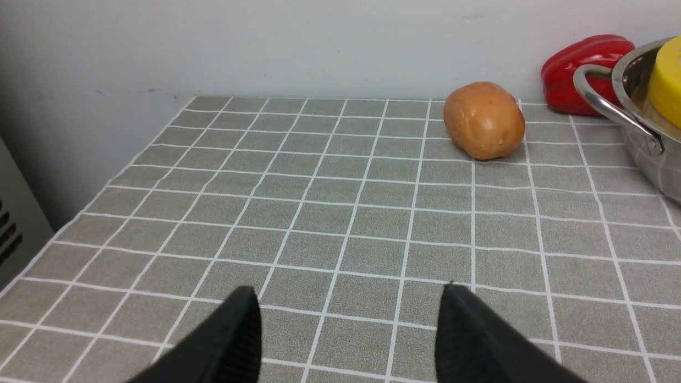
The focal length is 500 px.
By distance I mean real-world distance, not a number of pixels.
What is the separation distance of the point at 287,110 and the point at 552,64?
0.924 feet

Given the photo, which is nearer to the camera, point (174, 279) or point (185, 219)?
point (174, 279)

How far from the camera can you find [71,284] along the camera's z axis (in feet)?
1.169

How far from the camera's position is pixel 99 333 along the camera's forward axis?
0.318m

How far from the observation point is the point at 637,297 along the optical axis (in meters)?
0.312

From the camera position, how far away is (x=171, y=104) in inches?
25.26

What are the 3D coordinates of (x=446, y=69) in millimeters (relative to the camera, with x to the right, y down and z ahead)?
(118, -137, 558)

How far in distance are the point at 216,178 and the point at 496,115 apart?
25.5 cm

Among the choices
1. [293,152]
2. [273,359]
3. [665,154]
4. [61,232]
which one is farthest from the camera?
[293,152]

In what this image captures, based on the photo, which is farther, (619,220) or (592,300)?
(619,220)

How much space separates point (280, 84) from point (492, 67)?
24.4 cm

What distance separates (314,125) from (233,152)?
9.2 cm

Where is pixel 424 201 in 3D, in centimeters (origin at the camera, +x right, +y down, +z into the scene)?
(6.9, 0.8, 40.8)

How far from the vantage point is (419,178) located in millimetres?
437

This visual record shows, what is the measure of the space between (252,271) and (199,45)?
1.118 ft

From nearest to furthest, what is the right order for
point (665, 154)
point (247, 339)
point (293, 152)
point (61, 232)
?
point (247, 339) → point (665, 154) → point (61, 232) → point (293, 152)

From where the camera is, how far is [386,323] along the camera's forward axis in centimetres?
30.8

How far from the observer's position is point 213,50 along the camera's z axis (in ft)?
1.927

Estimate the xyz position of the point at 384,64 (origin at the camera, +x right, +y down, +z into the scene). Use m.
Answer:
(0.050, -0.144, 0.565)

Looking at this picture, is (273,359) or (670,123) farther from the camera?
(670,123)

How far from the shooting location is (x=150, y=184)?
45.8 cm

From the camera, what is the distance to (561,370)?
0.080 meters

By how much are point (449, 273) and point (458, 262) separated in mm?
13
